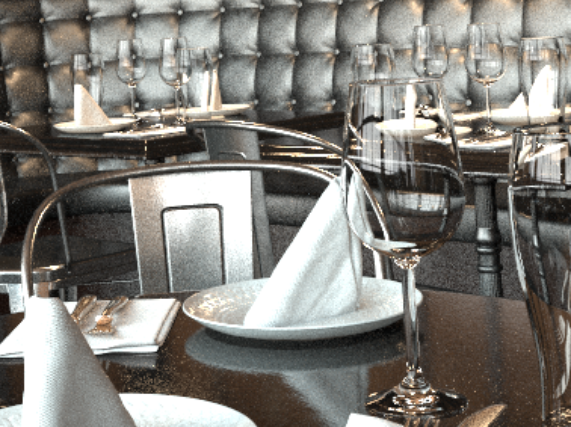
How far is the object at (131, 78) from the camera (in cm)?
393.1
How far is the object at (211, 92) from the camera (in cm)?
404.6
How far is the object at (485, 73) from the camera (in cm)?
297.6
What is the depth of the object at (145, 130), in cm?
354.9
